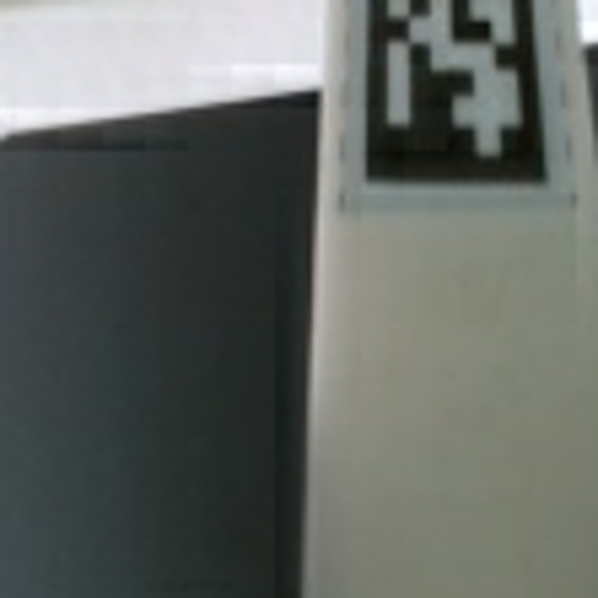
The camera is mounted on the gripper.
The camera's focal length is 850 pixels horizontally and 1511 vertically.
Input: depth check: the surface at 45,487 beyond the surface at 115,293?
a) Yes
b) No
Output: a)
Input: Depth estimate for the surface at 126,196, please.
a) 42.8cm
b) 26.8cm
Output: b)
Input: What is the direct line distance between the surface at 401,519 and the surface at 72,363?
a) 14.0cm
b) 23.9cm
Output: b)
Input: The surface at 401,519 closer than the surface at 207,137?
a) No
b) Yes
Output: b)
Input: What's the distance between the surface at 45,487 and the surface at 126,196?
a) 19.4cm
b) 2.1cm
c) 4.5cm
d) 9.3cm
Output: d)
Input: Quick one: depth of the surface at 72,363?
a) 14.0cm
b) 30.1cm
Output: b)
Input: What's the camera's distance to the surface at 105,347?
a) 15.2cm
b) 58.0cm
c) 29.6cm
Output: c)
